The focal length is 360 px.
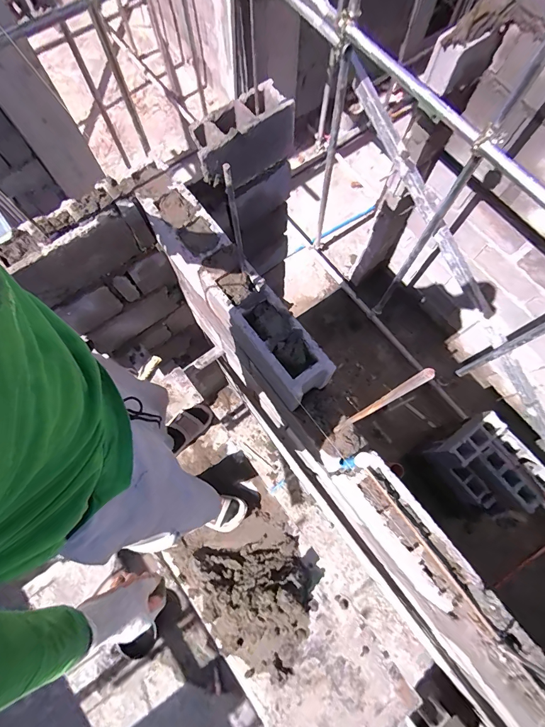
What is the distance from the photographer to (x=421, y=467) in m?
2.526

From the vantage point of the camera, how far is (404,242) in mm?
2472

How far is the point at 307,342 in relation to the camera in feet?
2.790

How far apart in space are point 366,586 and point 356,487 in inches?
70.67

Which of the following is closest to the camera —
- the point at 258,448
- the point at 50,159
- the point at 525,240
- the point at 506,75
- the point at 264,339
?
the point at 264,339

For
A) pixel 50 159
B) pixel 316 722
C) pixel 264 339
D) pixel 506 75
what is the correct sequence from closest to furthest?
pixel 264 339, pixel 316 722, pixel 506 75, pixel 50 159

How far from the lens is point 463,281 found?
198.5 cm

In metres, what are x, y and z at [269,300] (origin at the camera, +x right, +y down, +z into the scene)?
(-0.007, -0.157, 0.885)

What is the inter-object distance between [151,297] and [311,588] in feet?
3.796

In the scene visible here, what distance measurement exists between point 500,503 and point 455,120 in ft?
6.279

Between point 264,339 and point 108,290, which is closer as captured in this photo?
point 264,339

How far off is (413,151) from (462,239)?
55.6cm

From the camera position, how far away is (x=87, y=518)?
432mm

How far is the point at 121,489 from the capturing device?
0.453m

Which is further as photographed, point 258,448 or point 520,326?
point 258,448

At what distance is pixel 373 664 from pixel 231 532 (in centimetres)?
58.0

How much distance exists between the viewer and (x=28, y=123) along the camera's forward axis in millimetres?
1919

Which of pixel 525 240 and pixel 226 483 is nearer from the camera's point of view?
pixel 226 483

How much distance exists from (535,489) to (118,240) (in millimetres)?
2301

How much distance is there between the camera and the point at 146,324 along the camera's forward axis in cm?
144.7

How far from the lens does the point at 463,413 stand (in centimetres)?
257.9

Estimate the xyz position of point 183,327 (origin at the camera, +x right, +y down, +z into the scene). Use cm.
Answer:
(-40.7, -16.5, 163.3)

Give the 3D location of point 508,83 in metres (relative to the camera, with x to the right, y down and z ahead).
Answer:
(0.904, -1.070, 1.366)
